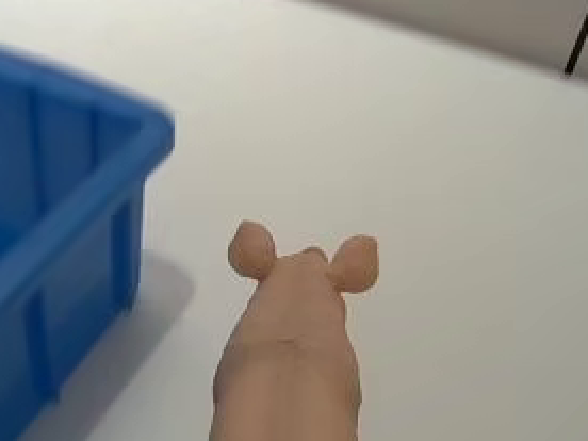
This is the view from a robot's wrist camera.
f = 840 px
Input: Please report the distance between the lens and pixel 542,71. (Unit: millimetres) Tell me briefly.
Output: Maybe 482 millimetres.
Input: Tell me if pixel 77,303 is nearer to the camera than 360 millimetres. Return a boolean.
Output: true
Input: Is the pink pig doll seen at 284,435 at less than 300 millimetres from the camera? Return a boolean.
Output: true
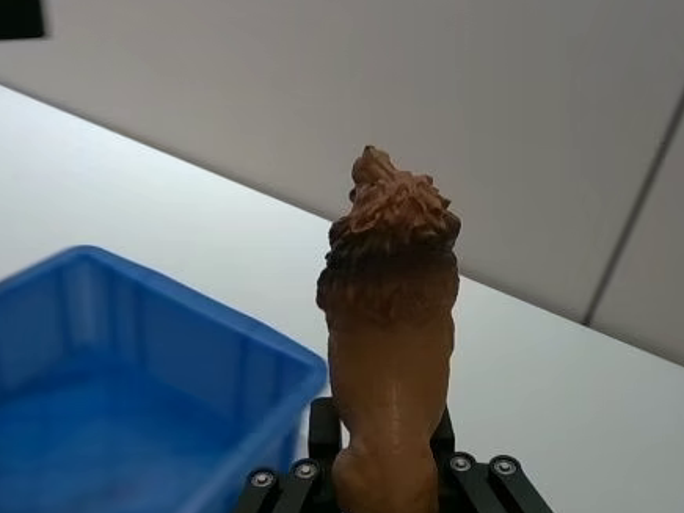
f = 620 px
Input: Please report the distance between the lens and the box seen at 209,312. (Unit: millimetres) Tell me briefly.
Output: Maybe 337 millimetres.
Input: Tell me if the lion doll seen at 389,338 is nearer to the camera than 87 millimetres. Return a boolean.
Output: false
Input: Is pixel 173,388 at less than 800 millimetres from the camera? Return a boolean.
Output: true
